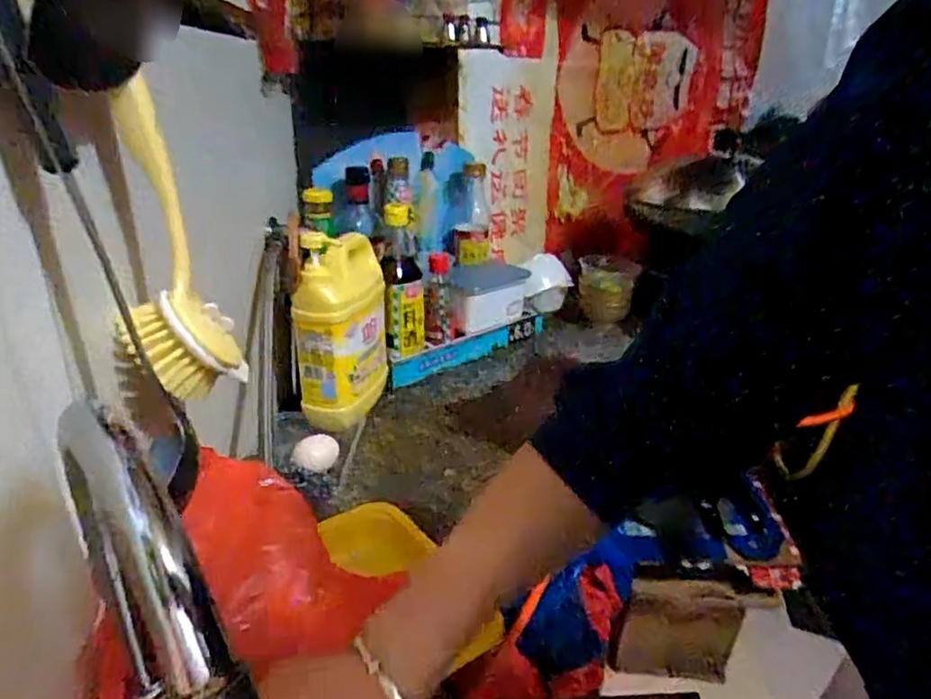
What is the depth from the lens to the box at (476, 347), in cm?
98.1
